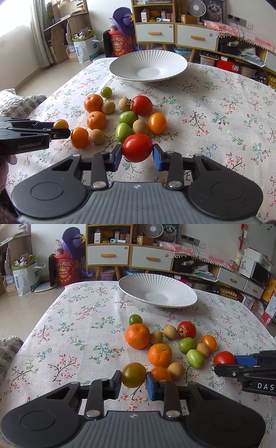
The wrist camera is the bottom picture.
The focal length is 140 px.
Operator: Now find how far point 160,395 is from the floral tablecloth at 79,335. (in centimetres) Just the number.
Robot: 19.2
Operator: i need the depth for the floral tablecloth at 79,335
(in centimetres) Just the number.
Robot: 23.4
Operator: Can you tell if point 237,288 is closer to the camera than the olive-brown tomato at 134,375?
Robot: no
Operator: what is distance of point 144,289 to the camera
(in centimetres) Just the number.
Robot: 37.1
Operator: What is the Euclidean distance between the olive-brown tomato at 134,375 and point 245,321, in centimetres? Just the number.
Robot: 45.6
